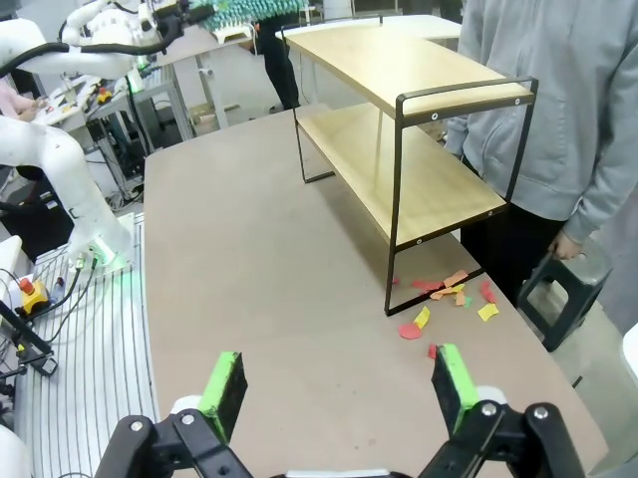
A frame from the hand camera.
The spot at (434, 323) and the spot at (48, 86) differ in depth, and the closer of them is the spot at (434, 323).
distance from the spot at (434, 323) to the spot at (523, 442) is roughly 46.2 cm
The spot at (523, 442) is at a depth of 7.9 cm.
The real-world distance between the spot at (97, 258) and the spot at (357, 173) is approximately 76.4 cm.
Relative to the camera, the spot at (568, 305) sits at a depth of 74.3 cm.
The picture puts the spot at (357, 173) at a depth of 53.7 cm.
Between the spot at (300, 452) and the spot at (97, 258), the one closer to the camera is the spot at (300, 452).
